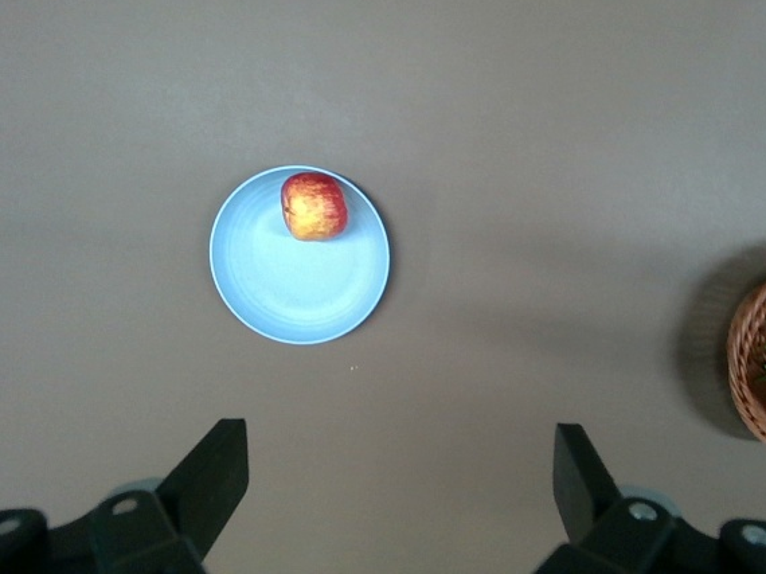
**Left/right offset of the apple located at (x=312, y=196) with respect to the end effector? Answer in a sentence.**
It comes to 11.3 cm left.

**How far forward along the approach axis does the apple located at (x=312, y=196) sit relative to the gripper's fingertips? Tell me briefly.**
Estimated 36.7 cm.

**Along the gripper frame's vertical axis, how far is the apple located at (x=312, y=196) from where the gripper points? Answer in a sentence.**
Move 9.1 cm up.

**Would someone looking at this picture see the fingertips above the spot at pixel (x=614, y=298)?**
No.

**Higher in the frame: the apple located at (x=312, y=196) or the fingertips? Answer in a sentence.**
The apple located at (x=312, y=196) is higher in the frame.

